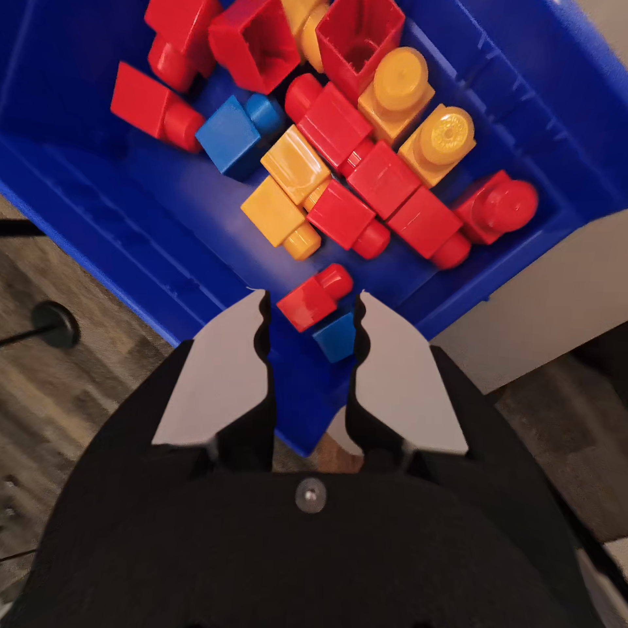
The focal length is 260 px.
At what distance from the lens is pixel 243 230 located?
8.94 inches

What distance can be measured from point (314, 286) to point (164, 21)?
0.624ft

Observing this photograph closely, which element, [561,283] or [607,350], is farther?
[607,350]

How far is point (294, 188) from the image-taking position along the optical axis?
0.18 metres

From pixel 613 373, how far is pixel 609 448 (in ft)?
4.10

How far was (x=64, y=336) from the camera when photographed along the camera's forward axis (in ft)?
4.07

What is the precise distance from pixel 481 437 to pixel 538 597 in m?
0.03

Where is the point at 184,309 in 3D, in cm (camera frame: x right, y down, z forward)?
(-8.5, -0.3, 17.2)

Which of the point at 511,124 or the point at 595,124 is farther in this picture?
the point at 511,124

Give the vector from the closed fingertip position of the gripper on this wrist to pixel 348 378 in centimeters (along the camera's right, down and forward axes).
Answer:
(2.7, 6.0, 6.1)

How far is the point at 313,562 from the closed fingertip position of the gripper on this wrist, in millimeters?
113

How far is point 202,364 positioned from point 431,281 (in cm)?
18.5

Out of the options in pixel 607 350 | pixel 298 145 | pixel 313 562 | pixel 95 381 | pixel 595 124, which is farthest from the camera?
pixel 95 381

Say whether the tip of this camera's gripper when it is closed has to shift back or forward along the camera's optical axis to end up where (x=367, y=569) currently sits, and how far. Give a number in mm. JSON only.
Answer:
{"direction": "back", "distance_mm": 103}

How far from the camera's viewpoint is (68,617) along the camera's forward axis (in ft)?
0.12

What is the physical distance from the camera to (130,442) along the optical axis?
0.200 feet

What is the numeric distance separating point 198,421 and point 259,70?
0.21m

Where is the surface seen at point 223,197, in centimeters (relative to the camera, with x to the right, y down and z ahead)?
(-7.6, -9.8, 22.1)

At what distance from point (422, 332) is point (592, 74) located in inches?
5.30

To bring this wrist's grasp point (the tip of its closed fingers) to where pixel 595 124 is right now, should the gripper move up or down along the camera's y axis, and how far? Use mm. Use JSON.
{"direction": "up", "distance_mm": 65}

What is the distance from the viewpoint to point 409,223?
0.18m

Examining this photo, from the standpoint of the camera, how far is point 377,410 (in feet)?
0.23

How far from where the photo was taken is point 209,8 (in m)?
0.16

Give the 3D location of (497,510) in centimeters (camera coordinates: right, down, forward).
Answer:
(3.6, 3.8, 5.1)

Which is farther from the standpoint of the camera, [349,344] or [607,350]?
[607,350]

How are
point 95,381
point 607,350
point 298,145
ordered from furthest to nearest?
1. point 95,381
2. point 607,350
3. point 298,145

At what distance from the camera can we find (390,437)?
6.5 cm
